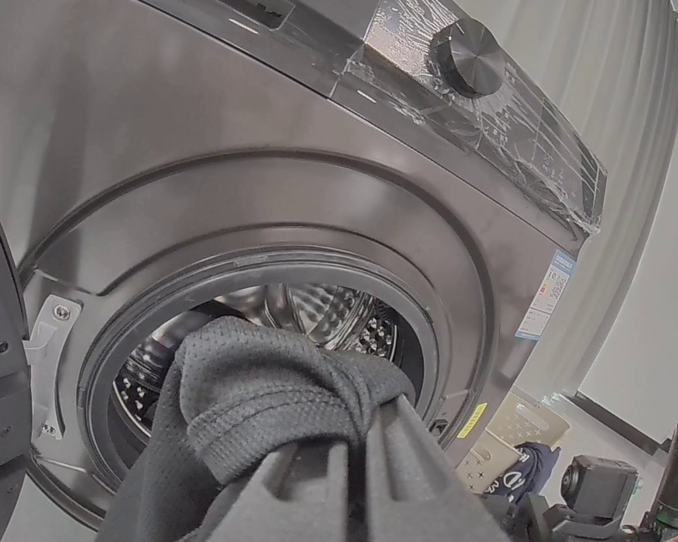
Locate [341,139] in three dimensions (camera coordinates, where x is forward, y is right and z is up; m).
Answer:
(0.197, 0.001, 0.081)

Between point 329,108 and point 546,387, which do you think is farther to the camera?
point 546,387

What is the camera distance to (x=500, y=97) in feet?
0.741

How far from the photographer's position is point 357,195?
227 millimetres

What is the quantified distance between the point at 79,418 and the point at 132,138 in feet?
0.685

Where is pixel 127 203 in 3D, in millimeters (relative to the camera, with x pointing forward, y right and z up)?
(173, -122, 34)

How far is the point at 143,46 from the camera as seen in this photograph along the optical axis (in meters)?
0.136

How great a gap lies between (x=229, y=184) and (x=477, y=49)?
0.192 metres

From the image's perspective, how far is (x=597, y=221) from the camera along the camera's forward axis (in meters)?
0.339

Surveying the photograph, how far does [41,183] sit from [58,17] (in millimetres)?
91

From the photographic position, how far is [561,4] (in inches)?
31.57

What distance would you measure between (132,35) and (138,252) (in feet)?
0.409

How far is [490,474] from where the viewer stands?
2.044 feet

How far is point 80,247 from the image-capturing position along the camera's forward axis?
17.3cm

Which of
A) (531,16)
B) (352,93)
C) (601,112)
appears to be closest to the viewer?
(352,93)

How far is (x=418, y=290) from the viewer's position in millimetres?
285

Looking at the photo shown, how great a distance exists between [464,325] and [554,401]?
2229 mm

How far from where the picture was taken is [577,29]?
0.871 metres

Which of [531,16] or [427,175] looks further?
[531,16]

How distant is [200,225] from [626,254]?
2.345 metres

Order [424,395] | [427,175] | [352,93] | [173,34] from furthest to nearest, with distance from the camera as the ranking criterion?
[424,395]
[427,175]
[352,93]
[173,34]

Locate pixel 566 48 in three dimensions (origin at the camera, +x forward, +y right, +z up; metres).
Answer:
(0.881, 0.829, 0.757)

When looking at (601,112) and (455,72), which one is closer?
(455,72)
